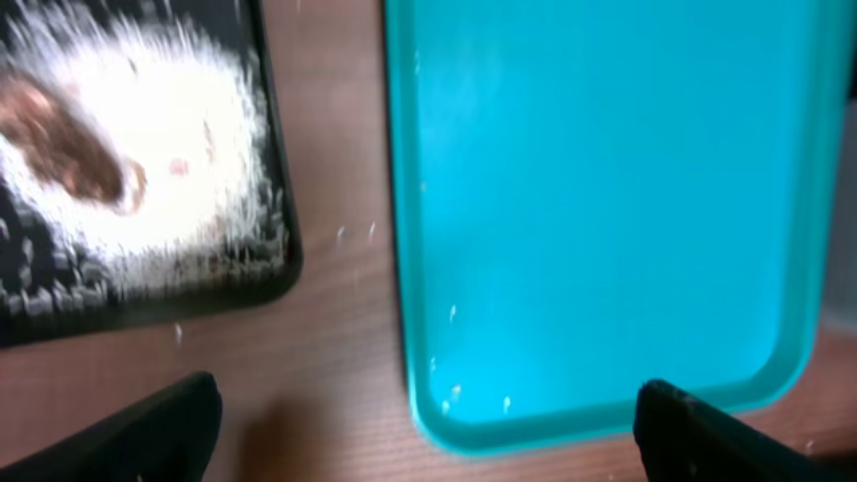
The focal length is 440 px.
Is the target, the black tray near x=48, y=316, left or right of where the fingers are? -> I'd say left.
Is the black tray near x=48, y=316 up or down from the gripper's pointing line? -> The gripper should go down.
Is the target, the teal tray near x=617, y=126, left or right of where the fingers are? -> I'd say right.
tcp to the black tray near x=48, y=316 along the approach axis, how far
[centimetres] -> Still 11.3 centimetres.
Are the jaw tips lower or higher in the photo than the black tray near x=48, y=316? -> In the photo, the jaw tips appear lower than the black tray near x=48, y=316.
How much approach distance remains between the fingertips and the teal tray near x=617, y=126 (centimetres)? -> Estimated 20.9 centimetres.
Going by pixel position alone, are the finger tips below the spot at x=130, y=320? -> Yes.
